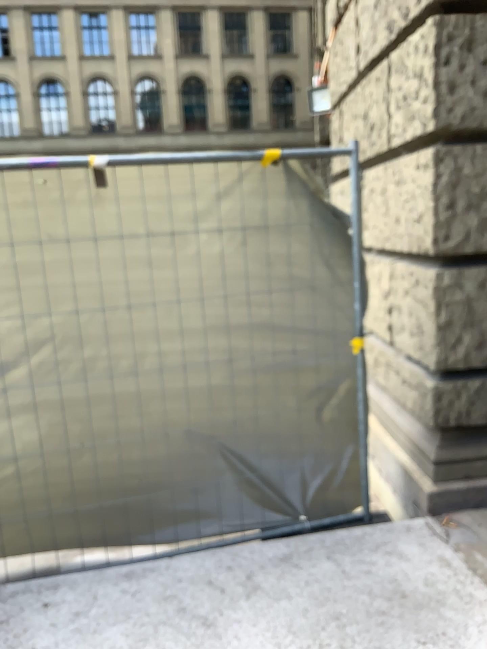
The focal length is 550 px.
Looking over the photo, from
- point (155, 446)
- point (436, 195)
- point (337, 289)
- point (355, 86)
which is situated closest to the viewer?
point (436, 195)

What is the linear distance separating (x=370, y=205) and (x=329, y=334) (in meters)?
0.86

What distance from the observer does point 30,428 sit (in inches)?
108

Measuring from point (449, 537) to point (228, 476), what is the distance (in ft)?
3.53

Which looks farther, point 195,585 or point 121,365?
point 121,365

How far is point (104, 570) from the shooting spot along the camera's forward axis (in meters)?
2.31

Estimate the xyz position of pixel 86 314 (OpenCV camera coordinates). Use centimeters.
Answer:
(-76, -4, 264)

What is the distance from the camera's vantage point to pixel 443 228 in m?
2.34

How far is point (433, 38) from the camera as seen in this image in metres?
2.26

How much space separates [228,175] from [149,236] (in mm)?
453

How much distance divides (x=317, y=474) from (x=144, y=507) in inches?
36.1

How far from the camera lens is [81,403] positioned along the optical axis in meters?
2.79

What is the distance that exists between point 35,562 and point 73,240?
4.70 feet

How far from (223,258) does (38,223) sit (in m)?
0.84

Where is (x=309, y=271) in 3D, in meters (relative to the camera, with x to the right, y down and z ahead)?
(0.31, -0.25, 2.64)

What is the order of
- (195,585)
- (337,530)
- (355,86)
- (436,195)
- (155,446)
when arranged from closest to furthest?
(195,585) < (436,195) < (337,530) < (155,446) < (355,86)

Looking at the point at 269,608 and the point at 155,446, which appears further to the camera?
the point at 155,446

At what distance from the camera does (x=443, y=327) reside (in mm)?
2404

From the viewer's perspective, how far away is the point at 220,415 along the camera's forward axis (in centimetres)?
291

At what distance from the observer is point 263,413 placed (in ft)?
9.50

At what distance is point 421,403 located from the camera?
260 cm

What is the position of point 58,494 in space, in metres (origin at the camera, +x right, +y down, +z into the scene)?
(-0.96, 0.88, 2.84)

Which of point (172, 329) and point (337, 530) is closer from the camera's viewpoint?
point (337, 530)
